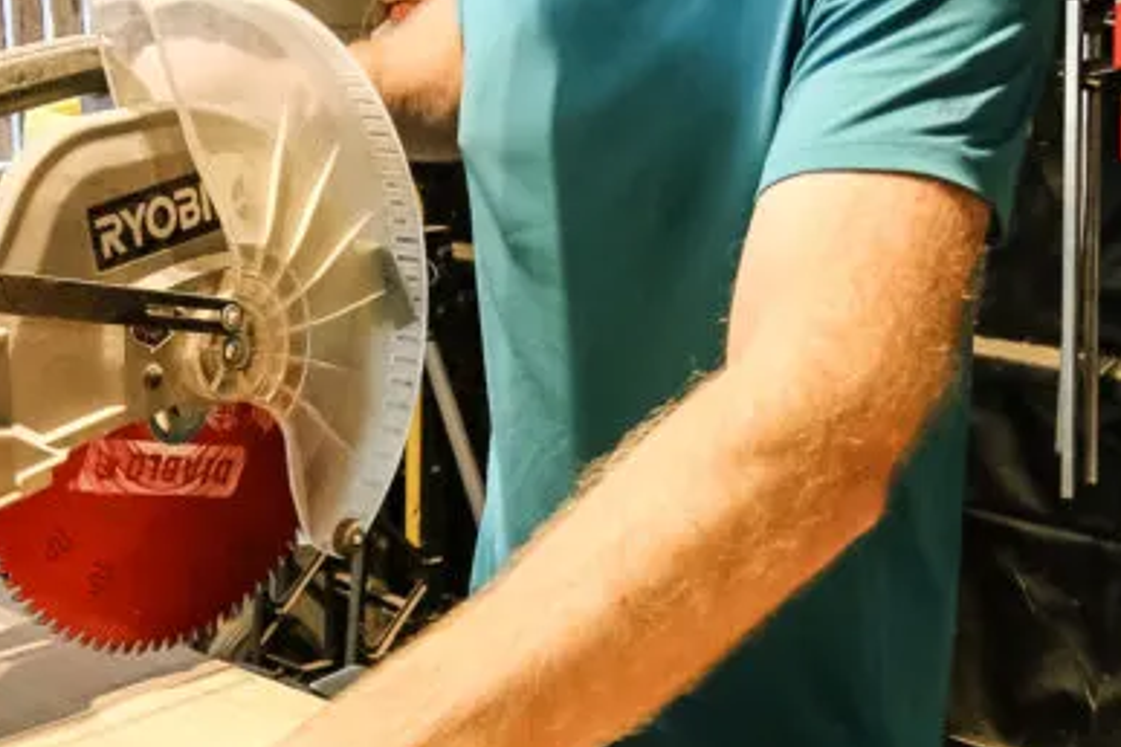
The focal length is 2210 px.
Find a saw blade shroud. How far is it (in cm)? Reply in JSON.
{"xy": [299, 296], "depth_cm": 93.3}
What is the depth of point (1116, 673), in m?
2.048
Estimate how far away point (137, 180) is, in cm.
87.1
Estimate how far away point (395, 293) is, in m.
0.936
